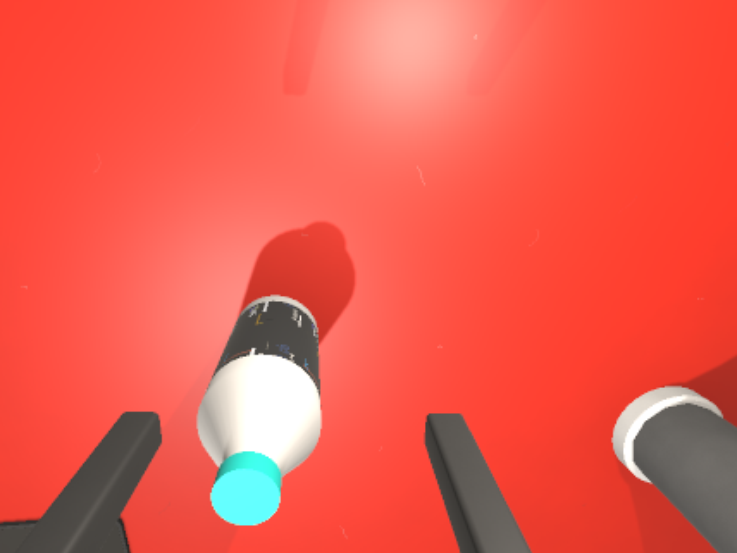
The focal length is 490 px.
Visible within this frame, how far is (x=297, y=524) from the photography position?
44.2cm

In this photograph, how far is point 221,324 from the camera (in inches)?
15.23

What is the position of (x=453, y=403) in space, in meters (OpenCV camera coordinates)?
(0.073, 0.113, 0.427)

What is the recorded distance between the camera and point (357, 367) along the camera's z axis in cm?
40.9

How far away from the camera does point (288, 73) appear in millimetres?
349

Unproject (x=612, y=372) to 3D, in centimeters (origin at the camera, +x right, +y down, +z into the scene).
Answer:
(21.0, 8.6, 43.6)

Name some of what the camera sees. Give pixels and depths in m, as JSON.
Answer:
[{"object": "bottle", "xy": [262, 407], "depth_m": 0.238}]

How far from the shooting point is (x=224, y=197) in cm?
36.4

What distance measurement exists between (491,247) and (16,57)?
36.1cm

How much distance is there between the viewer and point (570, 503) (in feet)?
1.535

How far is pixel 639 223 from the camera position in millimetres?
405

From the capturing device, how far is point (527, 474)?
454mm
